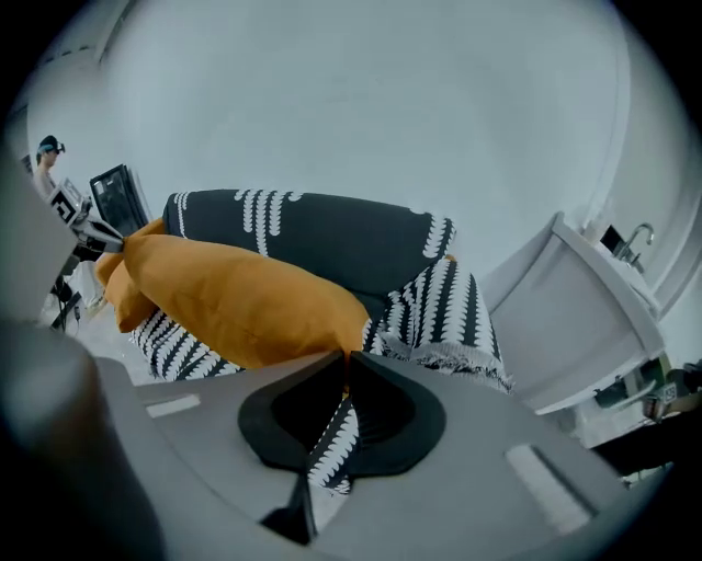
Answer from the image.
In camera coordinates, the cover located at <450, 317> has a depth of 32.4 cm.
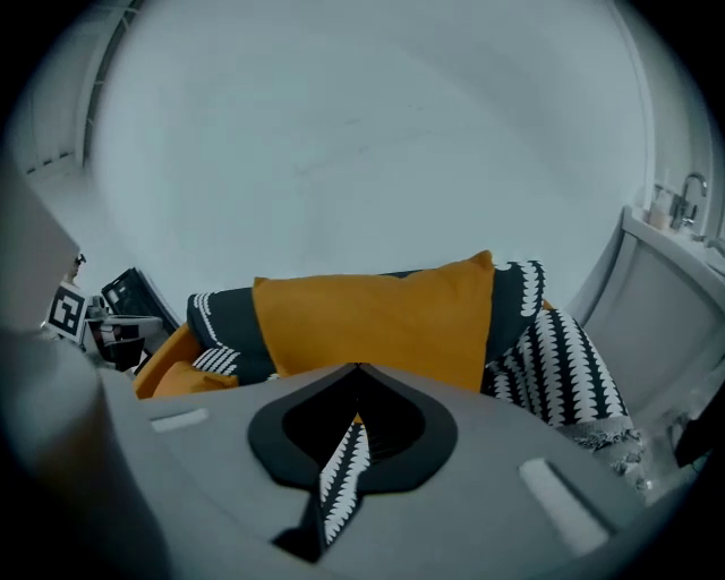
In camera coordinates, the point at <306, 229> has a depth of 44.2 cm.
